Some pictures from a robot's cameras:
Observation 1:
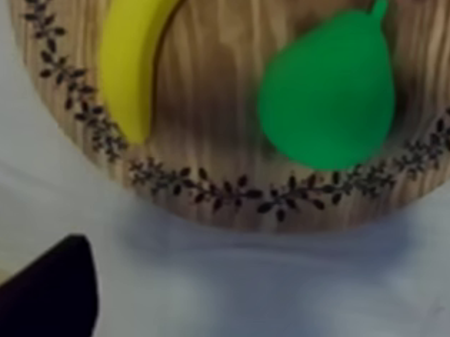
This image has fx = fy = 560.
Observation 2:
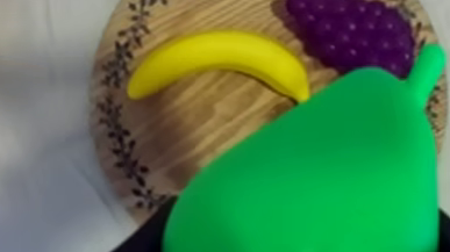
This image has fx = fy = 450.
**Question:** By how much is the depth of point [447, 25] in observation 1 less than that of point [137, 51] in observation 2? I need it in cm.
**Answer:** 9.9 centimeters.

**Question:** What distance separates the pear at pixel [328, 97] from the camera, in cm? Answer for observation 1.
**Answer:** 26.9 centimeters.

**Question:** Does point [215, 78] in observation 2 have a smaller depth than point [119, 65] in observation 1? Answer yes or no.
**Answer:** No.

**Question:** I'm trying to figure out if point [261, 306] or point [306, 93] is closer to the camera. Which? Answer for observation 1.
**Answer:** Point [306, 93].

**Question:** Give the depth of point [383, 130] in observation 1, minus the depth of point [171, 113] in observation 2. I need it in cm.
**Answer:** -11.9 centimeters.

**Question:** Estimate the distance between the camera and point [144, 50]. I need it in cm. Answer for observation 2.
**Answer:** 39.1 centimeters.

